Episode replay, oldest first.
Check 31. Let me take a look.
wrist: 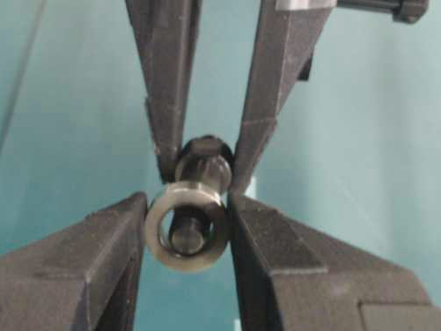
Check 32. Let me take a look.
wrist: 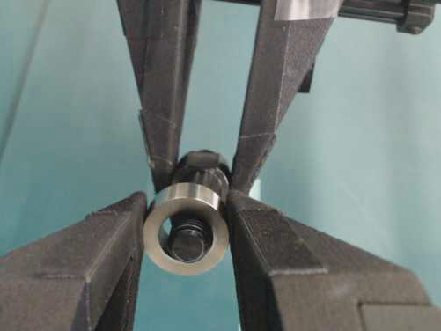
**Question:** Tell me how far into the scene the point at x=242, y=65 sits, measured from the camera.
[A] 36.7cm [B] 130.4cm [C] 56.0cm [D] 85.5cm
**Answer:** [A] 36.7cm

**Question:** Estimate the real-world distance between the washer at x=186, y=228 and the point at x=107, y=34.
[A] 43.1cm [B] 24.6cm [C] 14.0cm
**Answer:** [B] 24.6cm

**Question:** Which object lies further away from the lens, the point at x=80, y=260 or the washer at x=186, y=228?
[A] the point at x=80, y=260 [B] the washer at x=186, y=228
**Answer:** [B] the washer at x=186, y=228

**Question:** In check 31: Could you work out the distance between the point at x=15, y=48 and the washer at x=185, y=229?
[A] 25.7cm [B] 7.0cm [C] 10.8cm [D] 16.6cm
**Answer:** [A] 25.7cm

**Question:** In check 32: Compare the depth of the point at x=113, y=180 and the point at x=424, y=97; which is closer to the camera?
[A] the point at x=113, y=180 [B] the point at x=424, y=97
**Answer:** [A] the point at x=113, y=180

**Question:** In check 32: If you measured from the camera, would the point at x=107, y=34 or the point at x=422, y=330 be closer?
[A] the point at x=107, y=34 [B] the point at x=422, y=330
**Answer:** [B] the point at x=422, y=330

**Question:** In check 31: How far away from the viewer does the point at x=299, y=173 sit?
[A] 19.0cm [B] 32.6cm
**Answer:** [B] 32.6cm

